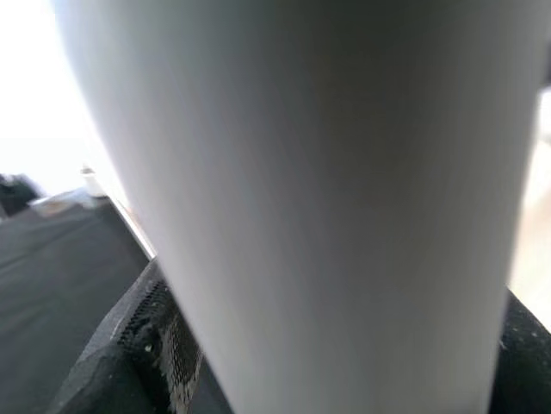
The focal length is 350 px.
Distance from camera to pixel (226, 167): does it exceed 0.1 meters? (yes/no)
No.
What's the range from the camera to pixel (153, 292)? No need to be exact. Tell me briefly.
Pixel (153, 292) lies at roughly 0.07 meters from the camera.
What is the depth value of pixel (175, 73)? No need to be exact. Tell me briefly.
Pixel (175, 73) appears at a camera distance of 0.05 meters.
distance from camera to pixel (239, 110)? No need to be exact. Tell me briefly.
The camera sees pixel (239, 110) at a depth of 0.05 meters.
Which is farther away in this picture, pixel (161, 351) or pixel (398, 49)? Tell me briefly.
Given pixel (161, 351) and pixel (398, 49), the farther one from the lens is pixel (161, 351).
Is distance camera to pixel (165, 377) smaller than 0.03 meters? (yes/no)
No.
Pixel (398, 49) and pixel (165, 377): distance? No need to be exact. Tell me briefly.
Pixel (165, 377) lies at a distance from pixel (398, 49) of about 0.07 meters.
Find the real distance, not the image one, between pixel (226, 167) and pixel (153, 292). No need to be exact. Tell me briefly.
From pixel (226, 167) to pixel (153, 292) it is 0.03 meters.
